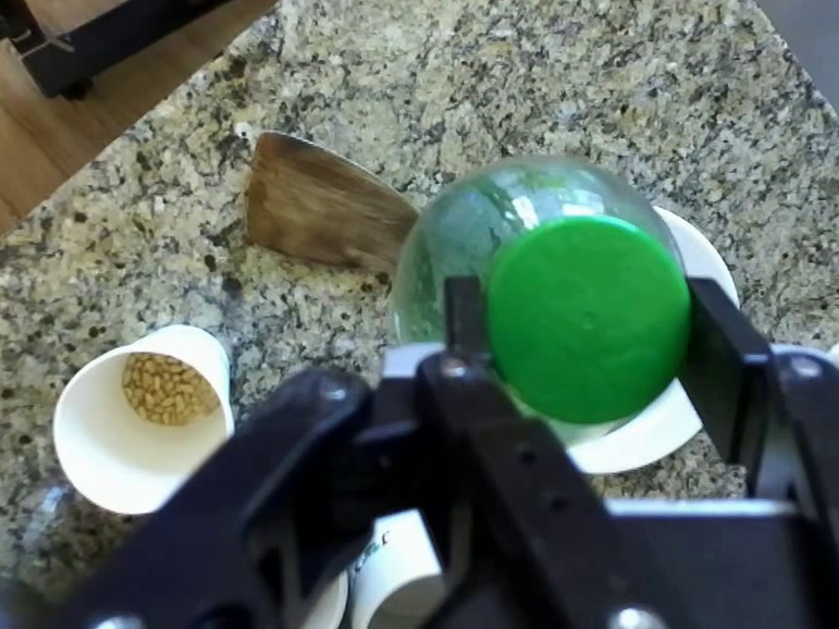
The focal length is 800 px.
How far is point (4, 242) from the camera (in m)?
0.500
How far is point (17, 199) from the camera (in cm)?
135.1
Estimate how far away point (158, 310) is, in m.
0.515
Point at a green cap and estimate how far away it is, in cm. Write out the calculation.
Pixel: (588, 306)
Endpoints: (588, 217), (588, 422)
Apparent size = 422 - 217 = 205 px
Real size: about 4.0 cm
Depth = focal length * real size / apparent size = 800 * 4.0 / 205 = 15.6 cm
